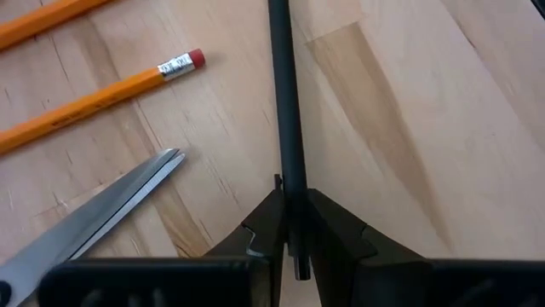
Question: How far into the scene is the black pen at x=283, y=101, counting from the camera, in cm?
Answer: ~11.5 cm

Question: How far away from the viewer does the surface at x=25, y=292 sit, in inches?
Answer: ~3.8 in

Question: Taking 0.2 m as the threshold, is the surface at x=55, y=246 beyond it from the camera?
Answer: No

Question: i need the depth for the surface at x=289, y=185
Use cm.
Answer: ~11.0 cm

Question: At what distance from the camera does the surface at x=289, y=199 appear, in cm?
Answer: ~10.9 cm

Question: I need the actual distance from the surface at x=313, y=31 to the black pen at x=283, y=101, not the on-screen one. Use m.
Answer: ~0.040 m

